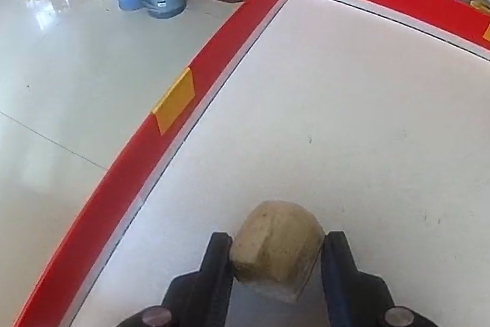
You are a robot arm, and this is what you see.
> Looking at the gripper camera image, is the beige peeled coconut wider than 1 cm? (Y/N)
Y
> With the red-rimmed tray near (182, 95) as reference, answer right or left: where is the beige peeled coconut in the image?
right
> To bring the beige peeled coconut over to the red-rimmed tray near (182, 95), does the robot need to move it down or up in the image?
up
